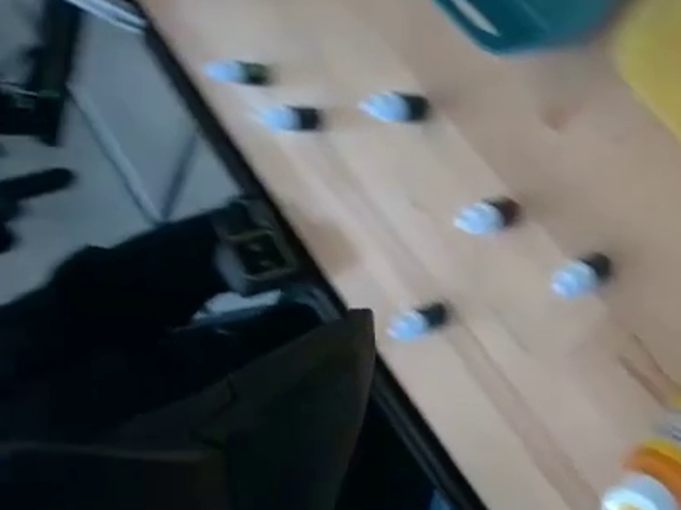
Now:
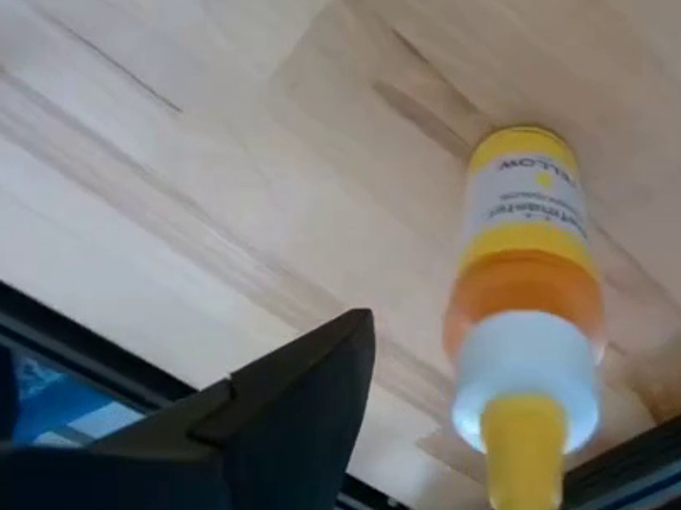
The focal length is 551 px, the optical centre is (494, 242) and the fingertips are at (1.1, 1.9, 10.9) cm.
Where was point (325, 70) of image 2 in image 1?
[596, 346]
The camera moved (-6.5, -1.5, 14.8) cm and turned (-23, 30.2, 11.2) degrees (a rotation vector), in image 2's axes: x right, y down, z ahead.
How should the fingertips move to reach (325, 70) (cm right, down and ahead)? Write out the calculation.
Same point in image 1: (596, 346)
Lens distortion: small
With the camera's turn undone = (596, 346) rotated by (23, -30.2, -11.2) degrees = (290, 125)
Parallax in y = 125 − 70 = 55 px
Pixels from centre = 125 − 242 = -117 px
Depth = (focal length × move down − pixels from centre × move ahead) / parallax = (551 × (-1.5) − (-117) × 14.8) / 55 = (-826.5 − (-1731.6)) / 55 = 905.1 / 55 = 16.5 cm
Right of the camera = (x − centre x) × depth / focal length = (325 − 494) × 16.5 / 551 = -5.1 cm
Down from the camera = (y − centre y) × depth / focal length = (70 − 242) × 16.5 / 551 = -5.2 cm
Offset = (right, down, depth) − fingertips = (-5.1, -5.2, 16.5) − (1.1, 1.9, 10.9) = (-6.2, -7.1, 5.6) cm
If I closed now, would that point be between the fingertips? no
